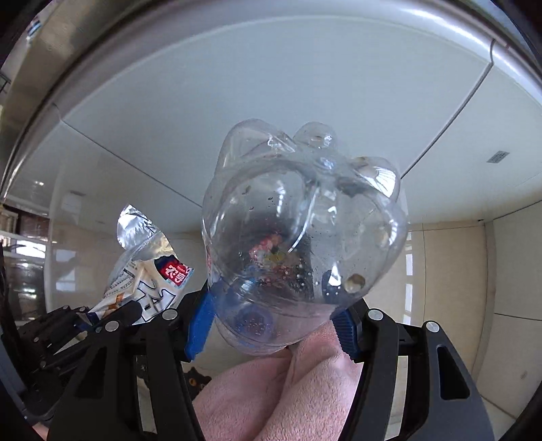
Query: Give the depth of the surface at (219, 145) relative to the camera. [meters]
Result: 0.199m
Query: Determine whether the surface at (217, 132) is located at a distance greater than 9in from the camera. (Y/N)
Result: N
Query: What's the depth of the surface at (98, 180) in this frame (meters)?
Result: 0.248m
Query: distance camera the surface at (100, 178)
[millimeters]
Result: 242mm
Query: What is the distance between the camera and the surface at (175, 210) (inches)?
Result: 18.1in
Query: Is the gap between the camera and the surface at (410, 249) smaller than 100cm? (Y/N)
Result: Y
